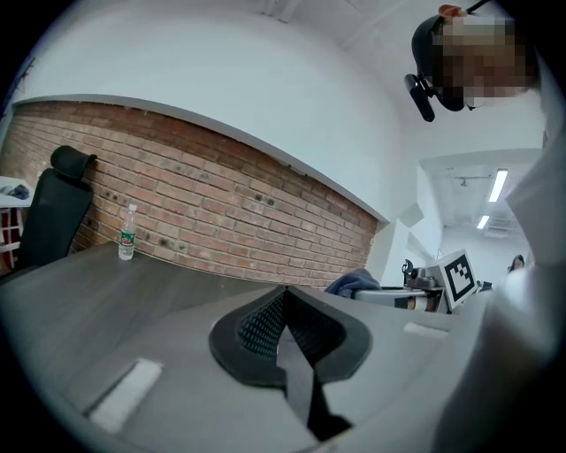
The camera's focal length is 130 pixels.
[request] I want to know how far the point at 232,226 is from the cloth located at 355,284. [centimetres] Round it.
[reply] roughly 59 cm
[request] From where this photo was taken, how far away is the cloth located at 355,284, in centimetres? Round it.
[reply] The cloth located at 355,284 sits about 17 cm away.
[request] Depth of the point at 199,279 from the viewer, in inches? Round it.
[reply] It's 20 in away.
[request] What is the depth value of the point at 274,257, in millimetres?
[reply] 744 mm, roughly.
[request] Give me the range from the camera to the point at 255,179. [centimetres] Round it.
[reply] It's roughly 67 cm from the lens.
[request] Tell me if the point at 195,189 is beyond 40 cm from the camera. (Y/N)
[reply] Y.
